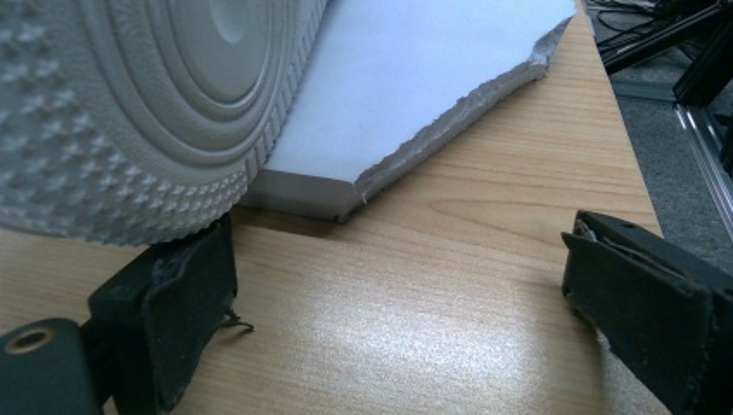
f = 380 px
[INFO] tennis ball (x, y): Can't see any tennis ball
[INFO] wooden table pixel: (484, 260)
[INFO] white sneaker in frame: Yes
